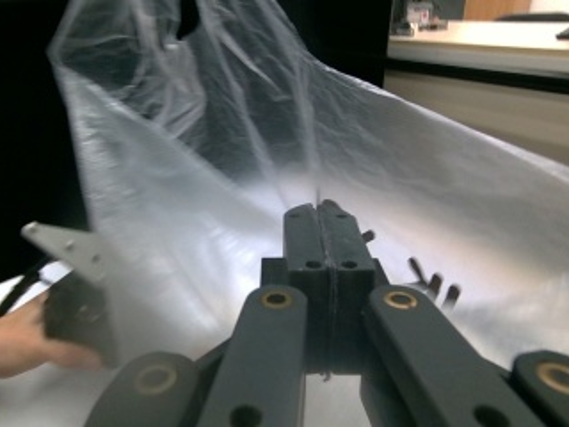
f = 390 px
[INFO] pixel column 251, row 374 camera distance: 0.053 meters
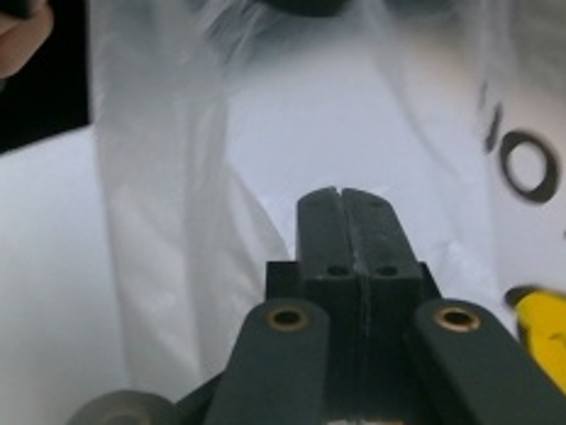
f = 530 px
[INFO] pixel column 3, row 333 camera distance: 0.359 meters
